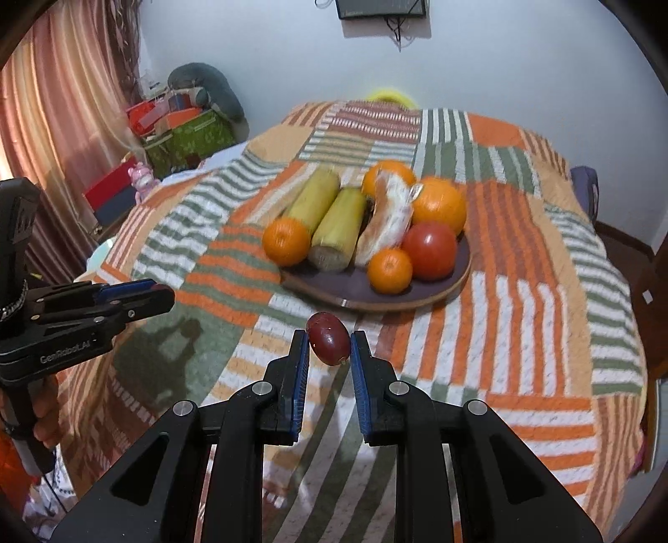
Q1. Where in the image do you see the peeled citrus, and how far from the camera (in meters)?
A1. column 386, row 222, 0.206 m

Q2. Is point column 205, row 294 out past 0.5 m from the camera?
A2. No

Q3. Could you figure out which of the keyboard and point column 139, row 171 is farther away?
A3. Not in this picture

Q4. Which sits further from the lens, point column 436, row 111 or the dark round plate?
A4. point column 436, row 111

